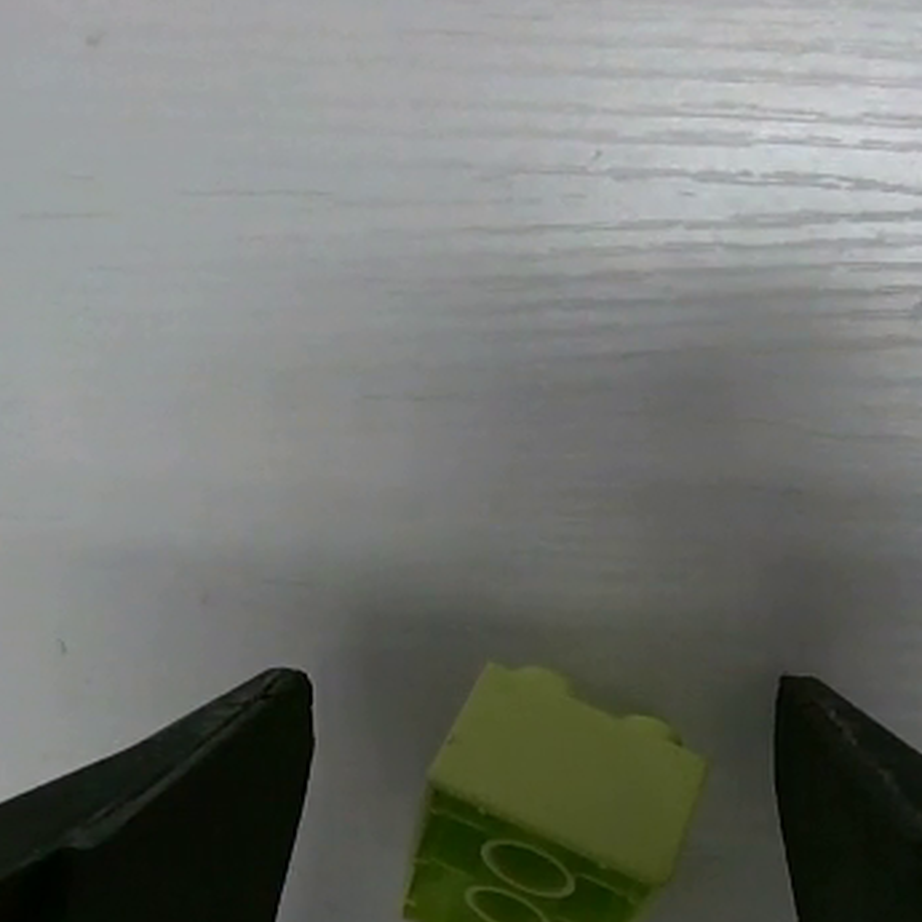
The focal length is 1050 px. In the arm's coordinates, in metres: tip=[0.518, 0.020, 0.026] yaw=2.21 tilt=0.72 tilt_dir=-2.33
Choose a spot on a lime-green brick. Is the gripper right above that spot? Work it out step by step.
Lime-green brick: at (557, 813)
Where the gripper would land: (538, 694)
Error right in the picture ≈ 0.007 m
Error up in the picture ≈ -0.008 m
Picture right, in the arm's axes = (cos(yaw), sin(yaw)) = (cos(2.21), sin(2.21)) = (-0.597, 0.803)
Picture up, in the arm's axes = (-sin(yaw), cos(yaw)) = (-0.803, -0.597)
Move = error right × picture right + error up × picture up = 0.007 × (-0.597, 0.803) + (-0.008) × (-0.803, -0.597) = (0.002, 0.010) m
Target = tip + move = (0.518, 0.020) + (0.002, 0.010) = (0.520, 0.030) m
Length of the move = √(0.002² + 0.010²) = 0.010 m
Lined up (within 0.02 m)? 0.010 < 0.02, so yes
